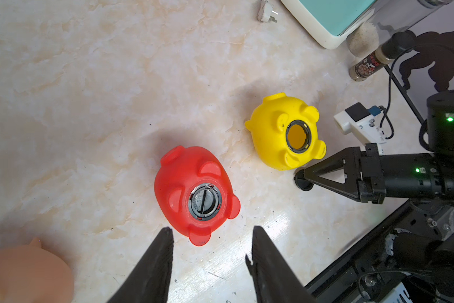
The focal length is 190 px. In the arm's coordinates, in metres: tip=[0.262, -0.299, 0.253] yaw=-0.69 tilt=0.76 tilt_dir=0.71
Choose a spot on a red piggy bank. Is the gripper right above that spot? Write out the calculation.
Red piggy bank: at (197, 200)
Where the gripper would land: (190, 209)
Offset right in the picture ≈ 0.009 m
Offset up in the picture ≈ 0.010 m
Picture right, in the arm's axes = (cos(yaw), sin(yaw)) = (cos(-0.69), sin(-0.69)) = (0.771, -0.637)
Picture up, in the arm's axes = (-sin(yaw), cos(yaw)) = (0.637, 0.771)
Move = offset right × picture right + offset up × picture up = 0.009 × (0.771, -0.637) + 0.010 × (0.637, 0.771) = (0.013, 0.002) m
Target = tip + move = (0.262, -0.299) + (0.013, 0.002) = (0.275, -0.297) m
Length of the move = √(0.013² + 0.002²) = 0.013 m
Lined up (within 0.02 m)? 0.013 < 0.02, so yes
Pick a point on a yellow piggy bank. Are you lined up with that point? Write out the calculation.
Yellow piggy bank: at (280, 125)
Where the gripper would land: (190, 209)
Offset right in the picture ≈ 0.123 m
Offset up in the picture ≈ 0.102 m
Picture right, in the arm's axes = (cos(yaw), sin(yaw)) = (cos(-0.69), sin(-0.69)) = (0.771, -0.637)
Picture up, in the arm's axes = (-sin(yaw), cos(yaw)) = (0.637, 0.771)
Move = offset right × picture right + offset up × picture up = 0.123 × (0.771, -0.637) + 0.102 × (0.637, 0.771) = (0.160, 0.000) m
Target = tip + move = (0.262, -0.299) + (0.160, 0.000) = (0.422, -0.299) m
Length of the move = √(0.160² + 0.000²) = 0.160 m
Lined up (within 0.02 m)? 0.160 ≥ 0.02, so no
